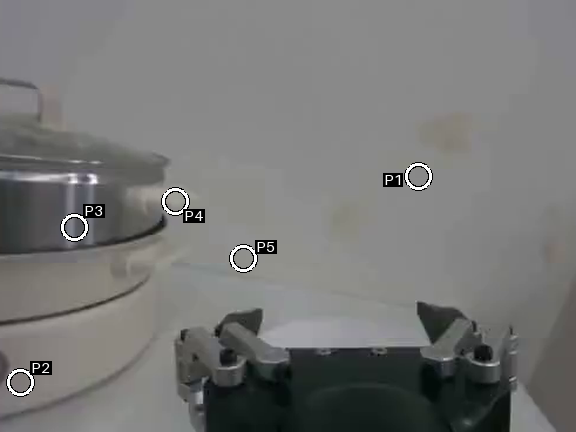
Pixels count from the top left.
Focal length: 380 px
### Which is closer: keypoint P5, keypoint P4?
keypoint P4

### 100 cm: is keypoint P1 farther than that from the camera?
no

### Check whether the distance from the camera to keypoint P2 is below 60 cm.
yes

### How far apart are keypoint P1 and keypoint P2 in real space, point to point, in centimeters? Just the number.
59.3

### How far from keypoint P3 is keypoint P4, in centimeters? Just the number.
8.4

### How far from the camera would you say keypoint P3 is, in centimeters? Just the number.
32.8

